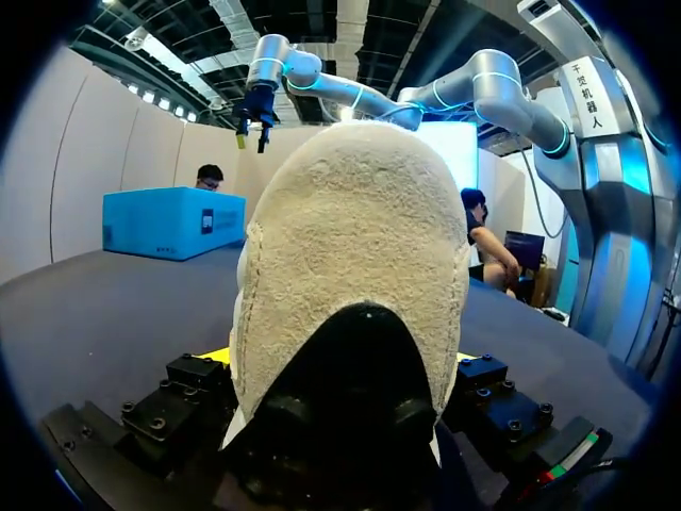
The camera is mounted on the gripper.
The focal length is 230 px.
If I'm looking through this camera, how far away is the spot at pixel <309, 136>? Measure in cm. Just the number.
224.1

Depth reading at the spot at pixel <336, 174>? Measure in cm. Just the number.
5.6

How far from the camera would you say the spot at pixel <184, 221> is? Measure in cm. Just the number.
34.8

Could you estimate how far the spot at pixel <242, 195> is from the camera? Measure in cm. Just the number.
244.2

Find the depth of the spot at pixel <475, 382>. Measure in cm. Just the number.
6.1

